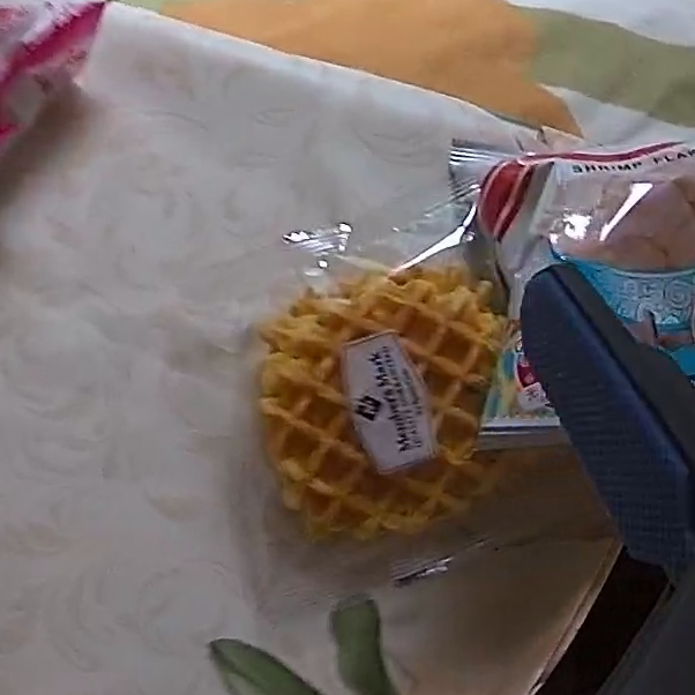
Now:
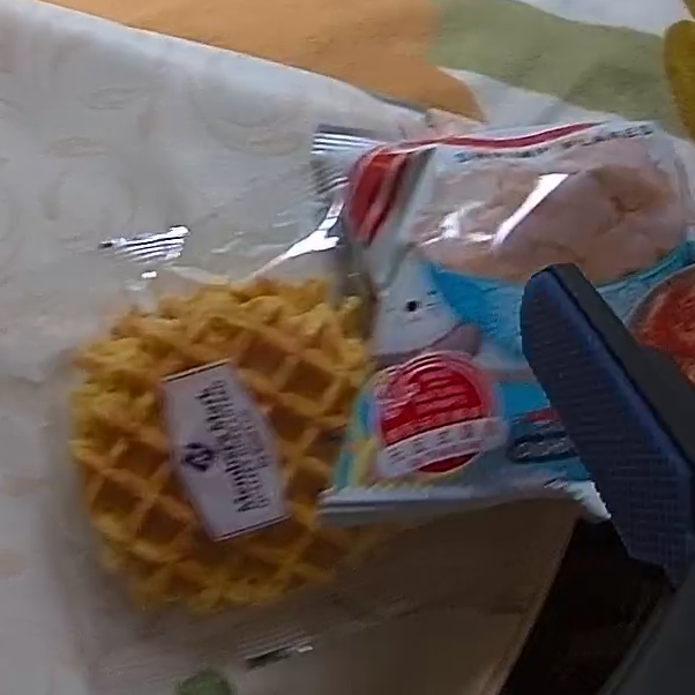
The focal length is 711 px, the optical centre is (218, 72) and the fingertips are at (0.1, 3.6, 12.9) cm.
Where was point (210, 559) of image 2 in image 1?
[373, 492]
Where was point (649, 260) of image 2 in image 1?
out of view
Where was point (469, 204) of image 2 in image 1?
[581, 207]
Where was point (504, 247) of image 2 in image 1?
[607, 240]
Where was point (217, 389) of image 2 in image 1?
[384, 353]
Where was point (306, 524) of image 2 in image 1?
[451, 461]
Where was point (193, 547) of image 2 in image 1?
[361, 482]
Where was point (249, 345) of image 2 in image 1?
[409, 318]
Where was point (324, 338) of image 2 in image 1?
[466, 313]
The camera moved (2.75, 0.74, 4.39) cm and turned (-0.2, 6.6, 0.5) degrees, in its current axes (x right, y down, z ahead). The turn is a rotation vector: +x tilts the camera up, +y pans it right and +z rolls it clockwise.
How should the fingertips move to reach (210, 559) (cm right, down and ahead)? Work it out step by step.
Same point in image 1: (373, 492)
Lens distortion: too large to triangulate
Estimated depth ≈ 13.7 cm
Right of the camera ≈ -0.2 cm
Down from the camera ≈ 11.3 cm
From the fingertips = (right, down, depth) − fingertips = (-0.2, 11.3, 13.7) − (0.1, 3.6, 12.9) = (-0.3, 7.7, 0.8) cm
Is that point where the fingertips would close? no
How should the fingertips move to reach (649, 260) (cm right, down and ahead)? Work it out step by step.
Same point in image 1: out of view, so can't triangulate
Estimated depth ≈ 13.2 cm
Right of the camera ≈ 9.5 cm
Down from the camera ≈ 4.2 cm
From the fingertips = (right, down, depth) − fingertips = (9.5, 4.2, 13.2) − (0.1, 3.6, 12.9) = (9.4, 0.6, 0.3) cm
Is that point where the fingertips would close? no
